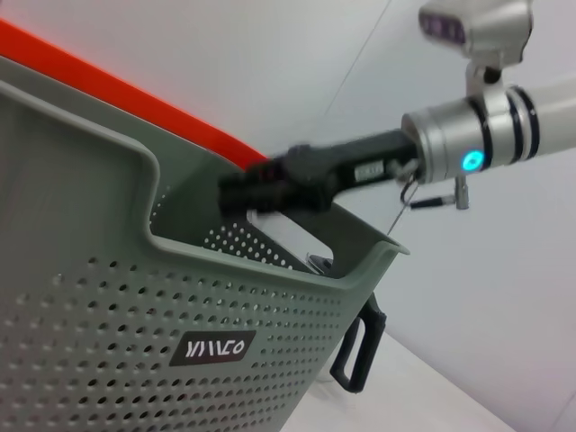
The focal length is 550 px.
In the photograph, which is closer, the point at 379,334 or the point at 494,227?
the point at 379,334

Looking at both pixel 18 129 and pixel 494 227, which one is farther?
pixel 494 227

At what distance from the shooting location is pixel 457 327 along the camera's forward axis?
3.007 feet

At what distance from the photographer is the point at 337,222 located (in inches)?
18.74

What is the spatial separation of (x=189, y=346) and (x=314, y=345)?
126 mm

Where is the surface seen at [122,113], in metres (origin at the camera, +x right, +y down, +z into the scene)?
(-0.136, -0.091, 0.472)

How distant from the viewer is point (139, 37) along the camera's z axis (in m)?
0.467

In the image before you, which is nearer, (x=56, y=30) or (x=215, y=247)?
(x=56, y=30)

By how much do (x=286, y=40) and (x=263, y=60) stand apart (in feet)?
0.120

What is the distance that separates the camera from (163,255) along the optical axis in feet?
0.777

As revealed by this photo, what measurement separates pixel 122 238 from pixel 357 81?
0.537 metres

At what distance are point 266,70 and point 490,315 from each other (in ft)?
1.846

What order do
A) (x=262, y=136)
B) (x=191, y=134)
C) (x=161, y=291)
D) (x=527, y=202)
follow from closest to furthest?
(x=161, y=291) → (x=191, y=134) → (x=262, y=136) → (x=527, y=202)

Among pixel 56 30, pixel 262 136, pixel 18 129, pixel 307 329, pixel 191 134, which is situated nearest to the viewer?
pixel 18 129

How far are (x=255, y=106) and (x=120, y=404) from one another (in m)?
0.390

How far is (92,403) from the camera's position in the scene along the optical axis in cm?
25.8

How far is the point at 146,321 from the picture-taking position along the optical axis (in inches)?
10.00

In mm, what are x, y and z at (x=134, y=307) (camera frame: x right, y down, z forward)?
(-66, 39, 245)

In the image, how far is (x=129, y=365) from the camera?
0.262 meters

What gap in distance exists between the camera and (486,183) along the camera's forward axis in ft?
3.005

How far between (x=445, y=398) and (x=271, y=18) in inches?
22.94

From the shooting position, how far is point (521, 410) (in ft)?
2.794

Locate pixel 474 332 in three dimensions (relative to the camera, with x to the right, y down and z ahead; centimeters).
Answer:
(31.4, 18.4, 90.1)
